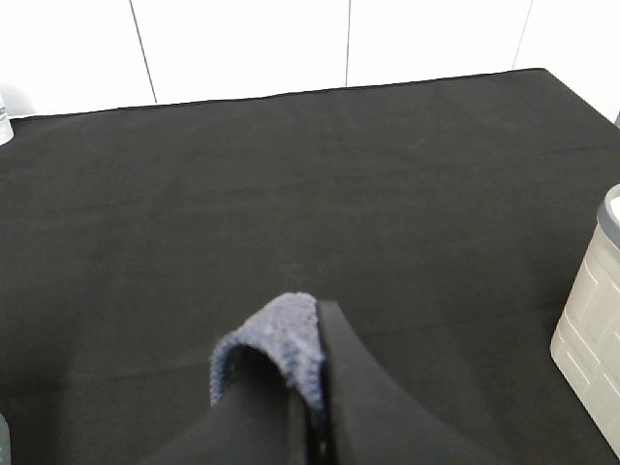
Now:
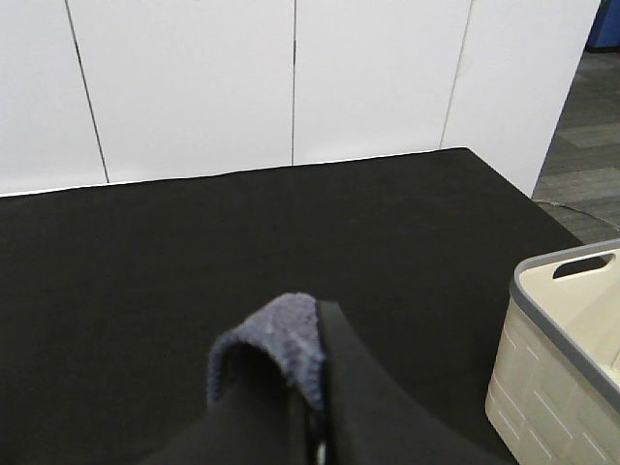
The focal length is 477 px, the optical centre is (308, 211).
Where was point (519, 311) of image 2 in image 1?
[607, 242]
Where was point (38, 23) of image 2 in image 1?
out of view
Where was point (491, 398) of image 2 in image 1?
[559, 339]
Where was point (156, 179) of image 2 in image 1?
[203, 100]
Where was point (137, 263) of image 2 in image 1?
[183, 183]
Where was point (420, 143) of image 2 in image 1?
[491, 63]
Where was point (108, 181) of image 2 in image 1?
[155, 101]
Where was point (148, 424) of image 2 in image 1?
[192, 341]
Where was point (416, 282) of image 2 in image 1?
[478, 213]
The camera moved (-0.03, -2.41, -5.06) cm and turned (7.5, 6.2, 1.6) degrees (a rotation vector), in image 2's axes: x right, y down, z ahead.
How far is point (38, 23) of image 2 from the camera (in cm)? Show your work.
Match in image 1: out of view, so can't triangulate
Depth ≈ 84.2 cm
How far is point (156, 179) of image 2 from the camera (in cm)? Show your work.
Match in image 1: (203, 100)
Lens distortion: small
With the camera's turn undone = (203, 100) rotated by (-7.5, -6.2, -1.6) degrees = (148, 166)
Parallax in y = 166 − 179 = -13 px
Pixels from centre = 166 − 211 = -45 px
Depth = (focal length × move down − pixels from centre × move ahead) ÷ parallax = (477 × (-2.41) − (-45) × (-5.06)) ÷ (-13) = (-1149.57 − 227.7) ÷ (-13) = -1377.27 ÷ (-13) = 105.9 cm
